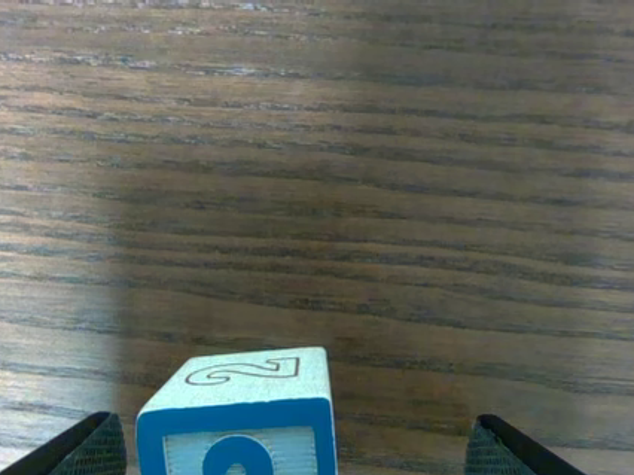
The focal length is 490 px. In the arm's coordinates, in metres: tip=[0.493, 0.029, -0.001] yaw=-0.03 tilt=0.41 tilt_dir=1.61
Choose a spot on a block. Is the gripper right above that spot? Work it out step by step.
Block: pixel (235, 422)
Going straight down, the gripper lands at: (286, 439)
Gap right in the image ≈ -0.006 m
Gap up in the image ≈ 0.013 m
Image right, in the arm's axes = (cos(yaw), sin(yaw)) = (cos(-0.03), sin(-0.03)) = (1.000, -0.030)
Image up, in the arm's axes = (-sin(yaw), cos(yaw)) = (0.030, 1.000)
Move = gap right × image right + gap up × image up = -0.006 × (1.000, -0.030) + 0.013 × (0.030, 1.000) = (-0.006, 0.013) m
Goal = tip + move = (0.493, 0.029) + (-0.006, 0.013) = (0.487, 0.042) m
Length of the move = √((-0.006)² + 0.013²) = 0.014 m
Lined up (within 0.02 m)? 0.014 < 0.02, so yes
